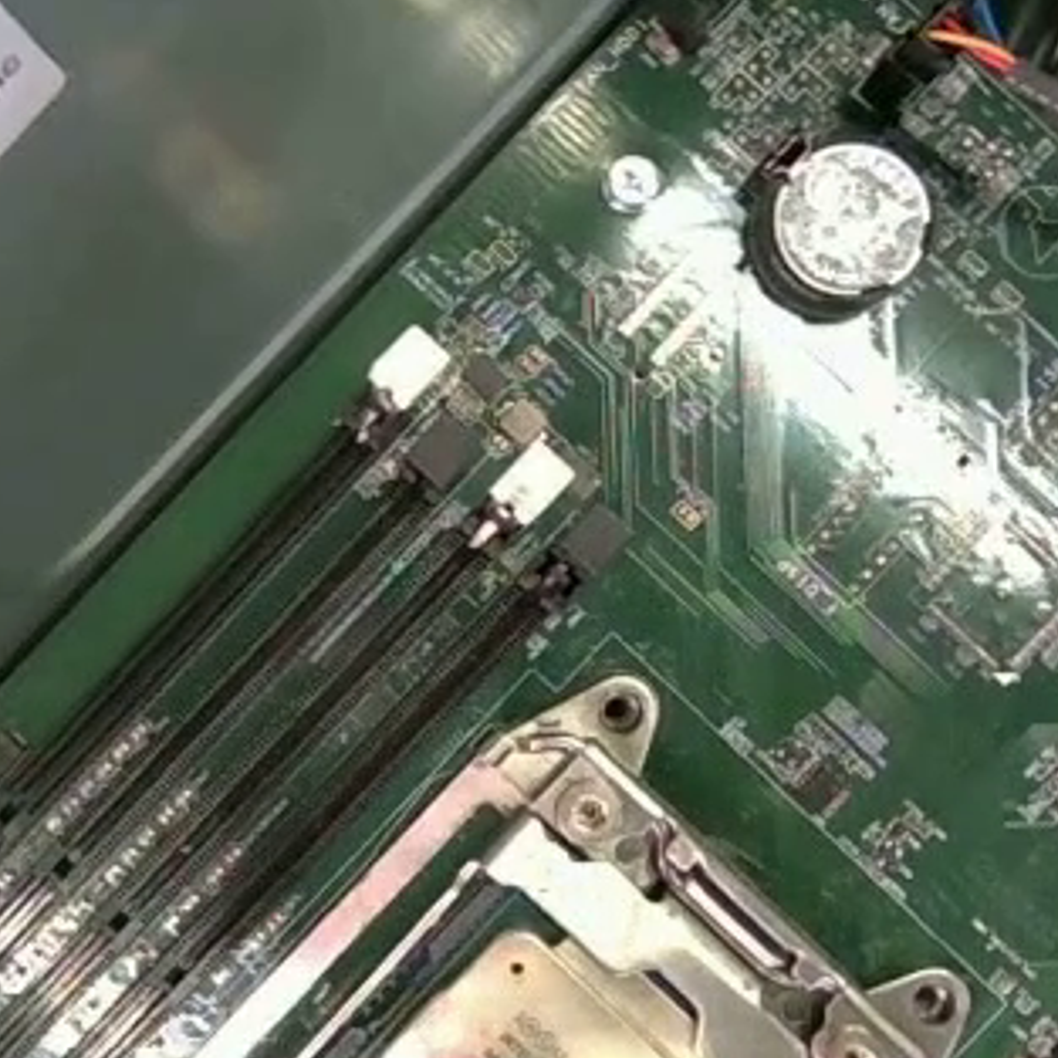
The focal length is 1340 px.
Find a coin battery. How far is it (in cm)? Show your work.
Position in the image: (853, 211)
Opposite edges: (745, 231), (927, 231)
Size in the image = 927 − 745 = 182 px
Physical size ≈ 2.3 cm
Distance from the camera = focal length × physical size / size in the image = 1340 × 2.3 / 182 = 16.9 cm
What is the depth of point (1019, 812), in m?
0.175
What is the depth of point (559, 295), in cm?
17.8
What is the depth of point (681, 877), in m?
0.171
